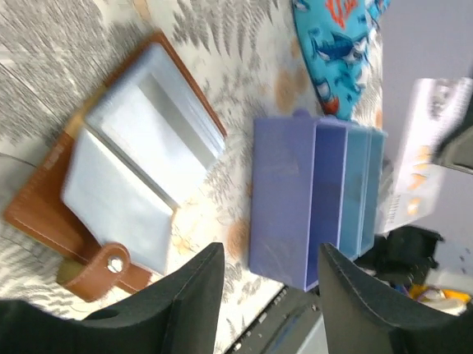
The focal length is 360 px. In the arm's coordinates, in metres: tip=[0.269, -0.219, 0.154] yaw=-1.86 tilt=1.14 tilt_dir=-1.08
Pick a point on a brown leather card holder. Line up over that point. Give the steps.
Brown leather card holder: at (97, 268)
Going straight down, the gripper lands at: (106, 212)
Gap right in the picture ≈ -0.017 m
Gap up in the picture ≈ -0.027 m
Picture right, in the arm's axes = (cos(yaw), sin(yaw)) = (cos(-1.86), sin(-1.86)) = (-0.285, -0.958)
Picture up, in the arm's axes = (-sin(yaw), cos(yaw)) = (0.958, -0.285)
Move = gap right × picture right + gap up × picture up = -0.017 × (-0.285, -0.958) + (-0.027) × (0.958, -0.285) = (-0.021, 0.024) m
New position = tip + move = (0.269, -0.219) + (-0.021, 0.024) = (0.248, -0.195) m
Length of the move = √((-0.021)² + 0.024²) = 0.032 m
Lined up before the move (within 0.02 m)? 0.032 ≥ 0.02, so no
